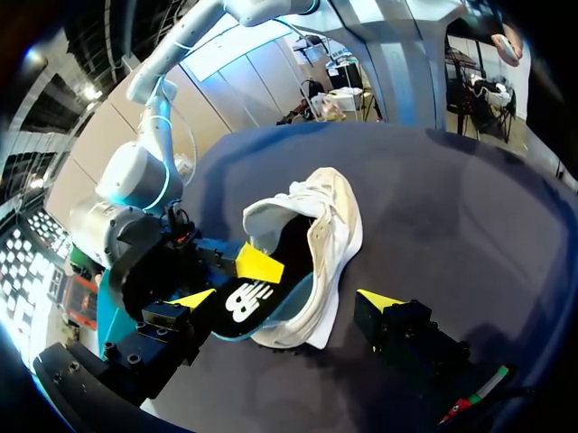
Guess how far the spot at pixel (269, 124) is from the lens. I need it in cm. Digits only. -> 234.0
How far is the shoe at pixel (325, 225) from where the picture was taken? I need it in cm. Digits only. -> 19.8
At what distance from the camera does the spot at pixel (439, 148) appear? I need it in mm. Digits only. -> 286
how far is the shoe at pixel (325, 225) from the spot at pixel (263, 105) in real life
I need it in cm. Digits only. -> 250.8
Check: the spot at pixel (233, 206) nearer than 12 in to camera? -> No.
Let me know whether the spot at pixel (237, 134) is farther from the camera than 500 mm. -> Yes.
